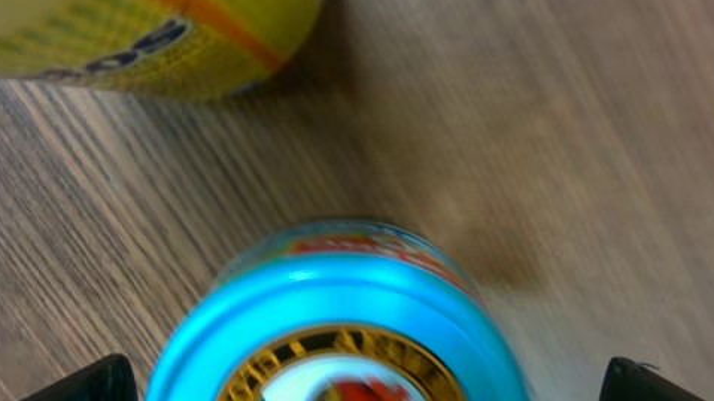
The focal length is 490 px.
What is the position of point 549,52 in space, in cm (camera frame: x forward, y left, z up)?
(10.9, -4.4, 3.4)

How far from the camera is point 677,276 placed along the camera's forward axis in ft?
0.38

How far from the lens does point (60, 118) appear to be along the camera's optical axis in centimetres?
11.1

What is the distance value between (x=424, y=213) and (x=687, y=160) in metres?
0.06

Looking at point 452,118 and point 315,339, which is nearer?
point 315,339

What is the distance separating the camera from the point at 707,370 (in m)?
0.12

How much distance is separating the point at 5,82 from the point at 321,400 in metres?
0.10

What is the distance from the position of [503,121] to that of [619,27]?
33 millimetres

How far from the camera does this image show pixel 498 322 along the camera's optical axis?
119mm

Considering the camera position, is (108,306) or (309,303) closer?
(309,303)

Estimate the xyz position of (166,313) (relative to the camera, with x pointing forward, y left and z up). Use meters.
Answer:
(0.118, 0.046, -0.028)

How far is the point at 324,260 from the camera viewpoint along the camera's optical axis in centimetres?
8.4

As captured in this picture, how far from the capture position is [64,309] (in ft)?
0.39

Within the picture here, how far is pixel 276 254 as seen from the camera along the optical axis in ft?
0.31

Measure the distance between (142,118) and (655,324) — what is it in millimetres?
134

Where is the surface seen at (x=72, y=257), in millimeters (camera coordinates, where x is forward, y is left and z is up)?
(116, 68, -14)

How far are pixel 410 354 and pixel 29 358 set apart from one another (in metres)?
0.10

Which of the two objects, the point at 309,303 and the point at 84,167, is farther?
the point at 84,167

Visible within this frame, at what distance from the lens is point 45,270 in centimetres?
11.7

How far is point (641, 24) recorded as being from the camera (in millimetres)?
108

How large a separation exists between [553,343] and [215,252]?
3.40 inches
